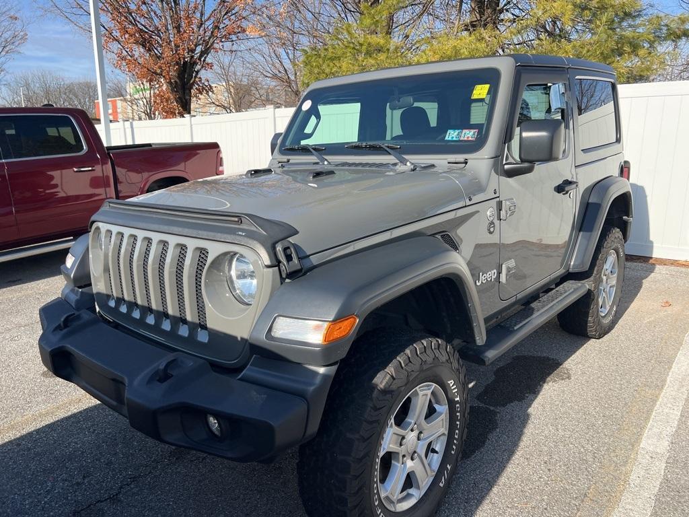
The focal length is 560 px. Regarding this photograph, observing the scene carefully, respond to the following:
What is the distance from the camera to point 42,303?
5.54 meters

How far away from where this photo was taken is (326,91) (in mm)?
3920

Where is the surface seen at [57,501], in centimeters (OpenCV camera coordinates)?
(-135, 115, 262)

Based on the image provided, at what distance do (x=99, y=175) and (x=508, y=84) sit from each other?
18.2ft

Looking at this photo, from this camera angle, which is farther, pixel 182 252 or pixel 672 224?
pixel 672 224

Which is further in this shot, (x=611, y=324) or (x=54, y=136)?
(x=54, y=136)

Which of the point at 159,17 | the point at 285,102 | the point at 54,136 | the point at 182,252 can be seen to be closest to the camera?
the point at 182,252

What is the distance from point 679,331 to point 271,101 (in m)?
27.7

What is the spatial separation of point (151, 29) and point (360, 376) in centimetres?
1997

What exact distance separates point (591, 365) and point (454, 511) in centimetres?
207

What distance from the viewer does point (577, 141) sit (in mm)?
3918

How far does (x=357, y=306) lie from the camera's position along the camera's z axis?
78.5 inches

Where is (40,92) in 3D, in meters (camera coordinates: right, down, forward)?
(-21.88, -11.92, 39.91)

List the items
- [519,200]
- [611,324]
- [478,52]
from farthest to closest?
[478,52] → [611,324] → [519,200]

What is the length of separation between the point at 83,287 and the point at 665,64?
27.7 feet

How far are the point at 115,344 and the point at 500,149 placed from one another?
2192 mm

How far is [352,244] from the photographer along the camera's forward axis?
227 centimetres

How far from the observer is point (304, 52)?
33.8 feet

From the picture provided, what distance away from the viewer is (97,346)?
7.91 ft

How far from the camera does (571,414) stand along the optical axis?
3.38 m

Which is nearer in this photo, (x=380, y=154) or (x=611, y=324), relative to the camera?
(x=380, y=154)

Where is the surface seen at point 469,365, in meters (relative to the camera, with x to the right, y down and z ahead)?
(0.92, 0.79, 4.08)

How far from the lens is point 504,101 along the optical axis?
312 cm
